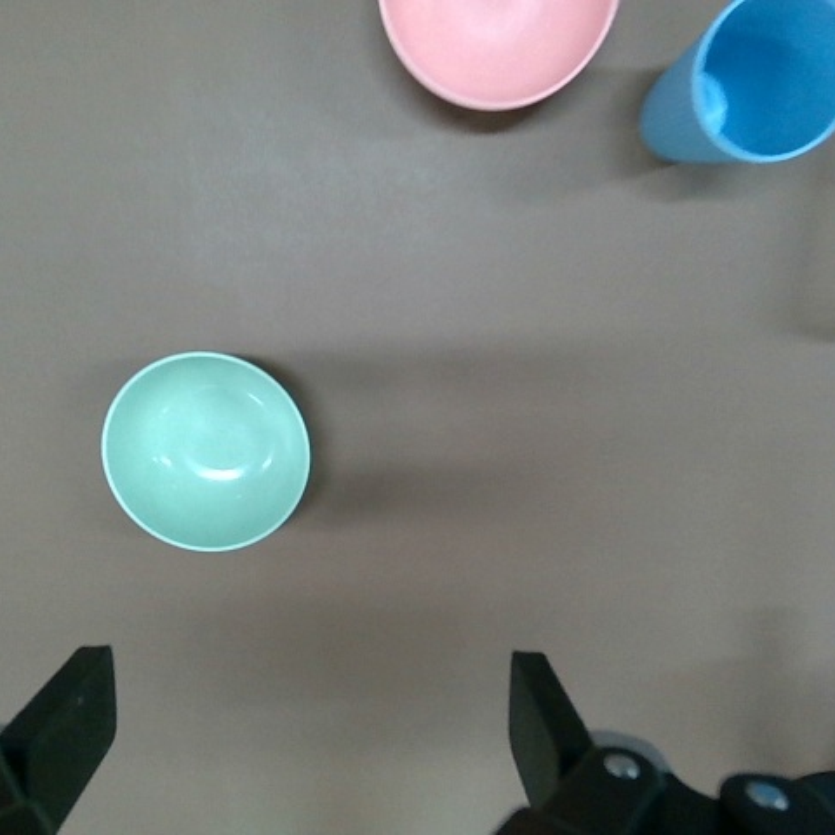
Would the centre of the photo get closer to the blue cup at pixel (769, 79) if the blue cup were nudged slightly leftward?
Yes.
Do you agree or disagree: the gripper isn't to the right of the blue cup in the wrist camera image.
Agree.
